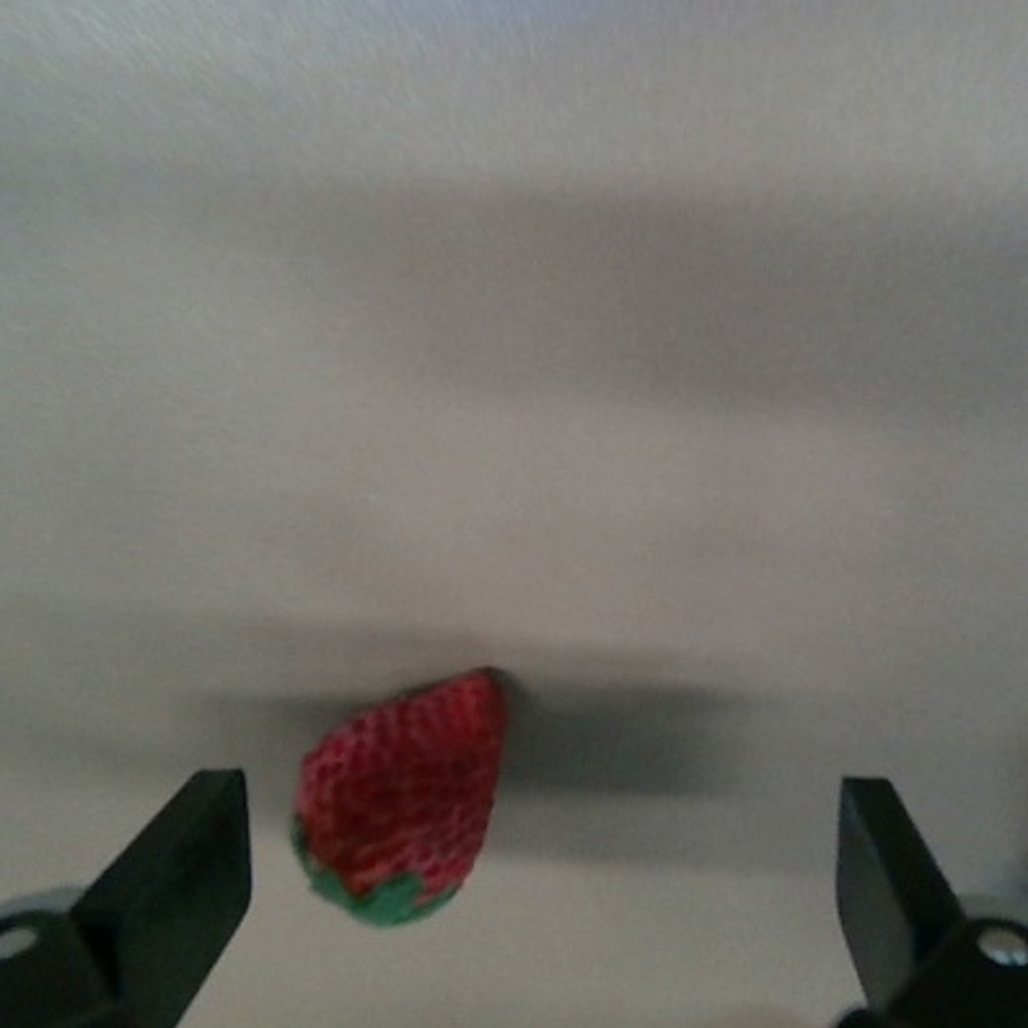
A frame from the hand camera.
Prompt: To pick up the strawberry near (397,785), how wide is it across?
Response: 0.028 m

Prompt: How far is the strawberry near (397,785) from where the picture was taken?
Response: 0.145 m

